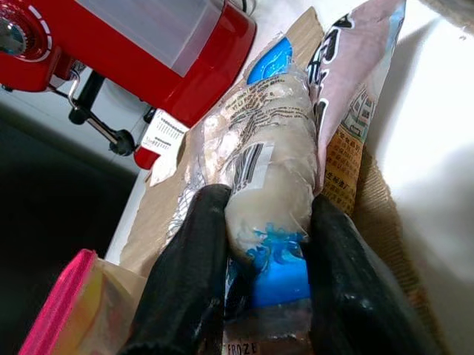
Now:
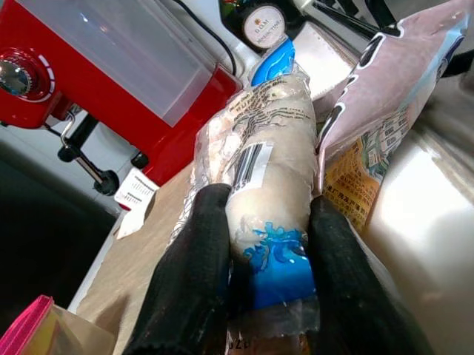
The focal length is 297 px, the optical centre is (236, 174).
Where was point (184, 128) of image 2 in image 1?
[197, 75]
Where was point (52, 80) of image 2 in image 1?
[49, 35]
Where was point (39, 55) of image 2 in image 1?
[29, 6]
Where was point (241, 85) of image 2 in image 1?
[255, 23]
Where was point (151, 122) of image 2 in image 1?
[160, 73]
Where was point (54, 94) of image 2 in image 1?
[53, 51]
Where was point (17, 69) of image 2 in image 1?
[9, 26]
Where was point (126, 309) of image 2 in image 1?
hidden
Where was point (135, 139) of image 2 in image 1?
[145, 94]
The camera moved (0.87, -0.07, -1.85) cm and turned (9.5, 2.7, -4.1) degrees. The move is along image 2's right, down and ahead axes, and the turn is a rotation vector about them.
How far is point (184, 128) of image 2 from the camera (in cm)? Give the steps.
Same point in image 1: (197, 75)
Lens distortion: small
Without the rotation = (197, 75) rotated by (-9.5, -2.7, 4.1) degrees = (190, 124)
Shift in x = 190 - 184 = 6 px, too small to triangulate
Depth ≈ 38.8 cm
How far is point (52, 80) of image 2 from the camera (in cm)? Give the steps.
Same point in image 1: (49, 35)
Lens distortion: small
Without the rotation = (49, 35) rotated by (-9.5, -2.7, 4.1) degrees = (50, 75)
Shift in y = 75 - 80 = -5 px, too small to triangulate
Depth ≈ 36.5 cm
